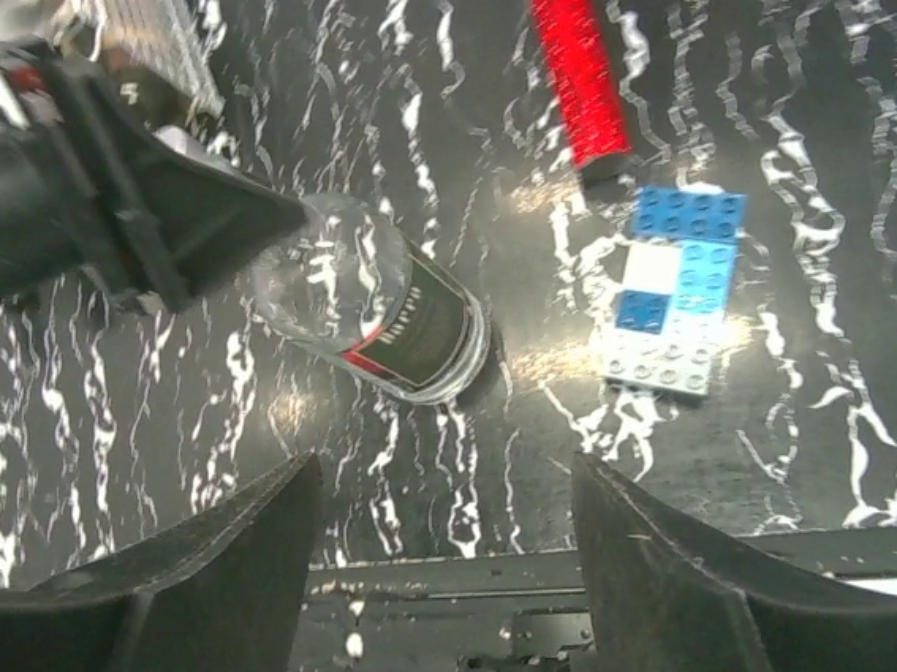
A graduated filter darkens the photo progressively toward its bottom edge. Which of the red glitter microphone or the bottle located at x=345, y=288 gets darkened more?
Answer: The bottle.
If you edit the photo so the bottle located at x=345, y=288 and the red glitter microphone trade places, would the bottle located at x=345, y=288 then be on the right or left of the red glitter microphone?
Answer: Right.
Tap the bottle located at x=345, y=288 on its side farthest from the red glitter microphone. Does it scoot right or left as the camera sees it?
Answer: Right.
